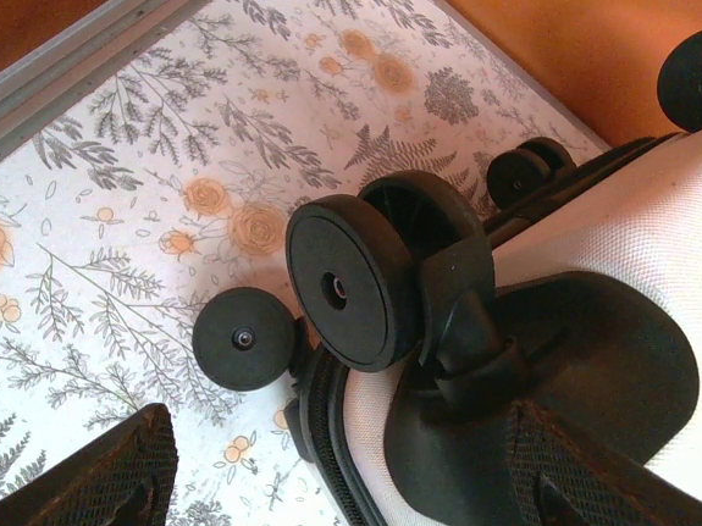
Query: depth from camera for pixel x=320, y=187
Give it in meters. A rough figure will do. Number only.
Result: 0.36
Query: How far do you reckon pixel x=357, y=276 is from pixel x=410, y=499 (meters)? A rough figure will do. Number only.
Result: 0.08
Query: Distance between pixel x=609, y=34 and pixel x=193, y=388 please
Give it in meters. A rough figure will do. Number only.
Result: 0.47
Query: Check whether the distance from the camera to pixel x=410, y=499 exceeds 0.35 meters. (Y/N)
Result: N.
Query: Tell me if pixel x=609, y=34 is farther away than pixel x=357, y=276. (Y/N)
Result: Y.
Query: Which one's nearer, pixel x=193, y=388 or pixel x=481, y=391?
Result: pixel x=481, y=391
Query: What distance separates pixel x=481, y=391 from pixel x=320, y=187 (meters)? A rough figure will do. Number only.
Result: 0.25
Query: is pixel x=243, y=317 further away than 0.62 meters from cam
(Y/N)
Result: N.
